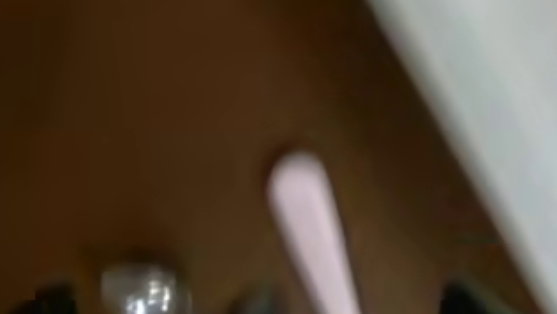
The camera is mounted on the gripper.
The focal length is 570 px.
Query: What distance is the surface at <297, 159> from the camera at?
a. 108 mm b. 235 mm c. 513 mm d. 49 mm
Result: b
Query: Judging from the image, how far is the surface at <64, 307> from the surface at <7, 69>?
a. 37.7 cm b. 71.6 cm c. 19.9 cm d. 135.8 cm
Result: c
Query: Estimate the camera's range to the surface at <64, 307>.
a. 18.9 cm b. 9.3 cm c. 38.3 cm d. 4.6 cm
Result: b
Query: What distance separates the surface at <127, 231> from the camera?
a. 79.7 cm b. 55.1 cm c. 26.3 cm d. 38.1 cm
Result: c
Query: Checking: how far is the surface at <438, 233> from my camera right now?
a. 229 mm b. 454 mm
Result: a
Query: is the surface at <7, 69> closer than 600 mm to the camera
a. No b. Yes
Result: b
